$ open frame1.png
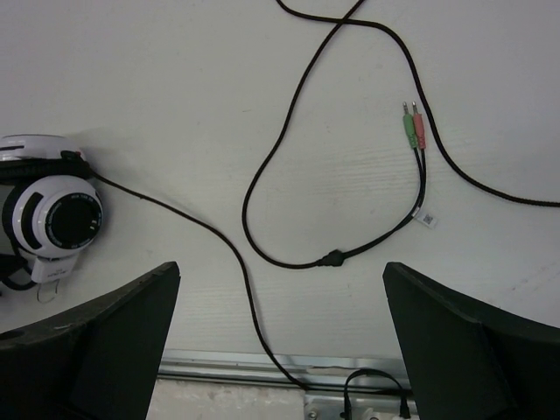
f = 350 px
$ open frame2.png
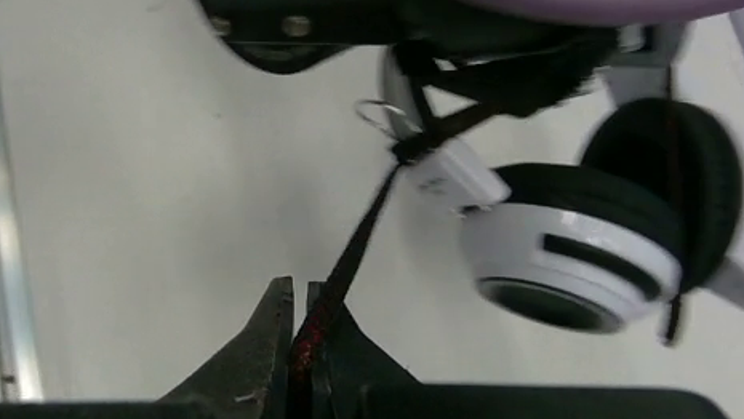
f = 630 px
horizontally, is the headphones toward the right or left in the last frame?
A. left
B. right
B
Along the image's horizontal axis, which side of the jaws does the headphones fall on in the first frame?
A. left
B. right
A
